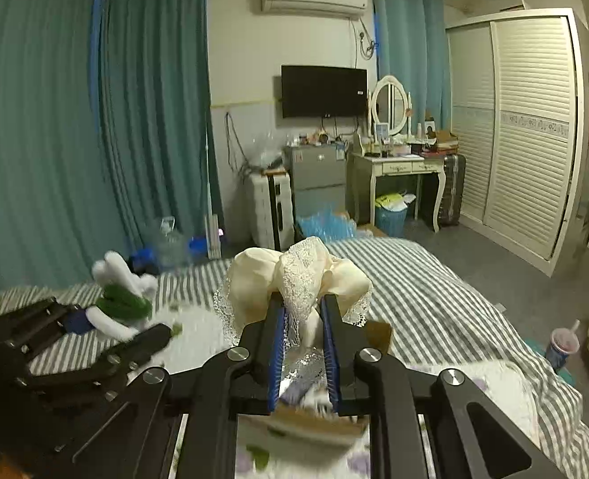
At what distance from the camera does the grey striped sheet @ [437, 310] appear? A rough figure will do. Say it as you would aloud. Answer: Fifty-one centimetres.
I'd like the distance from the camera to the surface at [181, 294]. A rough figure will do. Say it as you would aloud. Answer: Sixty-one centimetres.
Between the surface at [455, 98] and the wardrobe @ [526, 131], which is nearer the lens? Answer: The wardrobe @ [526, 131].
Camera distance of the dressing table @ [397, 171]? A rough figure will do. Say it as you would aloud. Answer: One hundred ninety-seven centimetres.
